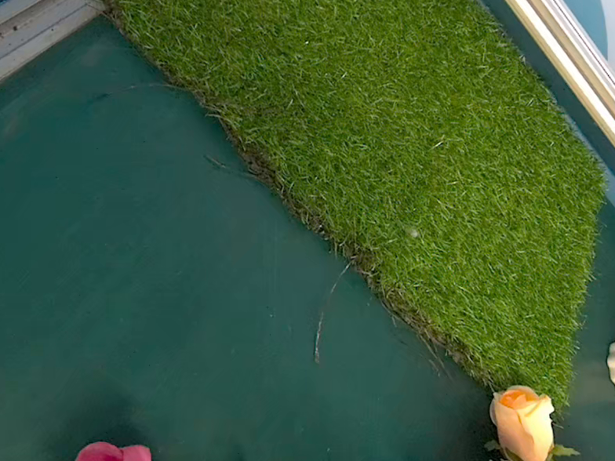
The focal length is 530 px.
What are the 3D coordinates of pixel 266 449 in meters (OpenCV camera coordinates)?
(-0.023, 0.123, 0.328)

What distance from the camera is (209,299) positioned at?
0.332 metres

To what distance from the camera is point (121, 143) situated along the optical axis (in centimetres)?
32.6

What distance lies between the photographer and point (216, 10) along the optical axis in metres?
0.367

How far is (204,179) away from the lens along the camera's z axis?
347mm

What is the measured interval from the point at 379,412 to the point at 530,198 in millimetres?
243

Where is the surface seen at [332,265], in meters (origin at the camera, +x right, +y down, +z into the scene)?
(0.019, 0.023, 0.378)

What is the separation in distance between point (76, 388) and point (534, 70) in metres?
0.483

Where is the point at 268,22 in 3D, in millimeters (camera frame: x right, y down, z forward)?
(-28, -144, 385)

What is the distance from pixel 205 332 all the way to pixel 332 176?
0.441 feet

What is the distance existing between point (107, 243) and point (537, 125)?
41.2cm

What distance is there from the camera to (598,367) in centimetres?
49.5

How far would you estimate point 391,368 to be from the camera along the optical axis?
38.3cm

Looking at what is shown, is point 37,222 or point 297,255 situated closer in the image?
point 37,222

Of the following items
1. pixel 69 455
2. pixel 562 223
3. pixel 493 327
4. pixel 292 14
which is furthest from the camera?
pixel 562 223

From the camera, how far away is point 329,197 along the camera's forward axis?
0.378 m

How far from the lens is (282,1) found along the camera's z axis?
39.5cm

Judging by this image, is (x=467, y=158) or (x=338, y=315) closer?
(x=338, y=315)

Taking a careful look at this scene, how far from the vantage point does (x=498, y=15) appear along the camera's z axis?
50.7 cm

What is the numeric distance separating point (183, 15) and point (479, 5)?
0.303m

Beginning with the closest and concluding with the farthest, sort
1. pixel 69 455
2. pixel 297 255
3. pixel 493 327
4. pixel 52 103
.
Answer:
pixel 69 455 → pixel 52 103 → pixel 297 255 → pixel 493 327

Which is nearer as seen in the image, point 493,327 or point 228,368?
point 228,368

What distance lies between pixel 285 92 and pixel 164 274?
146 mm
